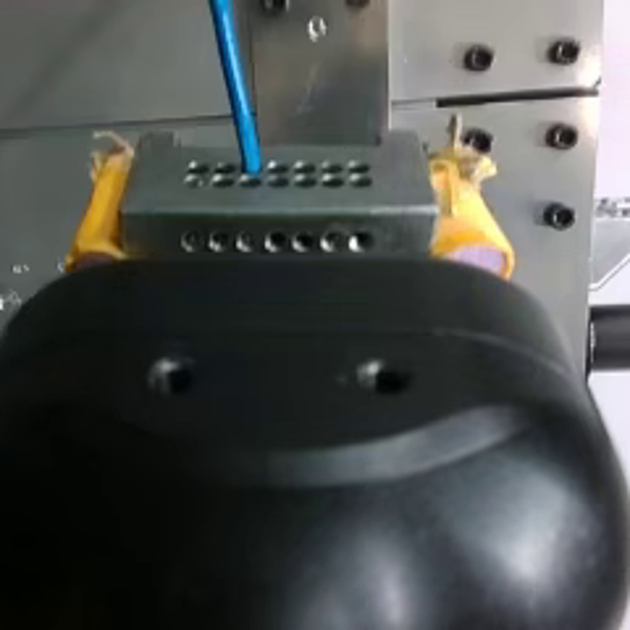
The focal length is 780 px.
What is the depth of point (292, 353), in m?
0.08
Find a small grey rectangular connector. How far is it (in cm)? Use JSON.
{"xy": [337, 200], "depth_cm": 12.0}
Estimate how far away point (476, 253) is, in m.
0.12
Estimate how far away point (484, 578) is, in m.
0.07
